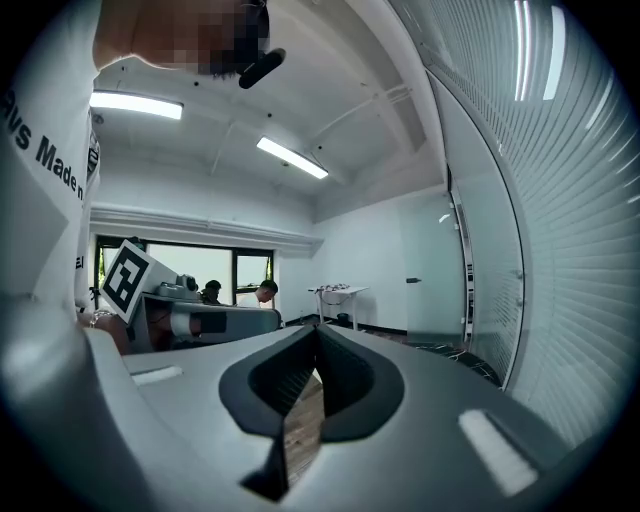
Q: Which is the more distant of point (x=199, y=254) and point (x=308, y=233)?
A: point (x=308, y=233)
Q: I need the actual distance from point (x=314, y=178) to point (x=369, y=159), not the on-screen one.
A: 1.22 m
Q: Farther one, point (x=366, y=323) or point (x=314, y=178)?
A: point (x=314, y=178)
Q: Depth to point (x=286, y=312), please.
A: 3.19 m
Q: Please tell me the depth of point (x=346, y=280) as seen from the camera.
A: 3.06 m
